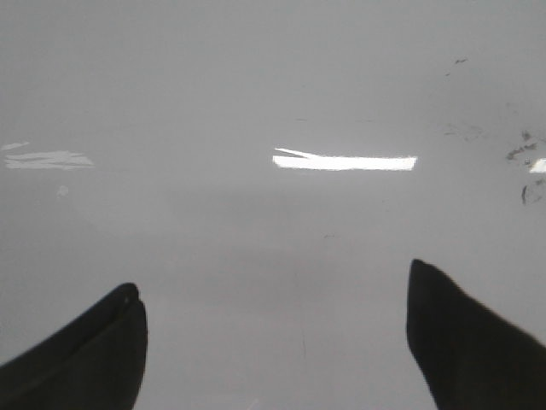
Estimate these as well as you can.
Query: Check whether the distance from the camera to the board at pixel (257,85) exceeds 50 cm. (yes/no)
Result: No.
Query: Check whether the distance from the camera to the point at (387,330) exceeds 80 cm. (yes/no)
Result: No.
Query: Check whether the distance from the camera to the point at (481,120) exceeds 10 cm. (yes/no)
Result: Yes.
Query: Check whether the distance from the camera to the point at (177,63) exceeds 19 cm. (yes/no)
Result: Yes.
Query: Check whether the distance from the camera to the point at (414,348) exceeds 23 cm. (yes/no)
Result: No.
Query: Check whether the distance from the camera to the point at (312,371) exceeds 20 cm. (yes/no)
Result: Yes.
